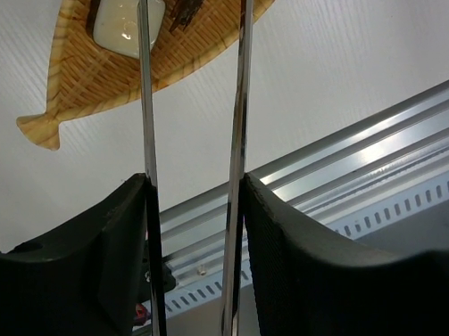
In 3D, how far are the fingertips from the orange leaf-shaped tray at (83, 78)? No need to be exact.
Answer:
0.13 m.
